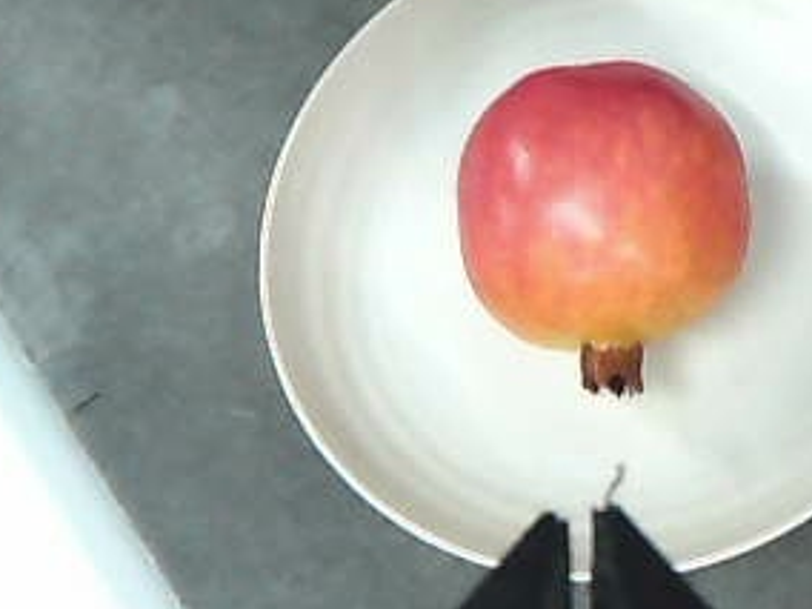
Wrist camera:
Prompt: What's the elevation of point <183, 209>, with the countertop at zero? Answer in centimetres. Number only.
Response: 0.0

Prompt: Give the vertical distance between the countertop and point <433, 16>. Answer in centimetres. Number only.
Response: 2.0

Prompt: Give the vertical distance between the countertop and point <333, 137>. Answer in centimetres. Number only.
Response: 2.0

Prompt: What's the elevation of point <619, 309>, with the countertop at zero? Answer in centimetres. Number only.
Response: 5.0

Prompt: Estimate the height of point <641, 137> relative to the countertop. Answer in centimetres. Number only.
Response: 7.5

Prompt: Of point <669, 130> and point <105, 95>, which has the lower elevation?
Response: point <105, 95>

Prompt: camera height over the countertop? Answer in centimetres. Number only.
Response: 35.0

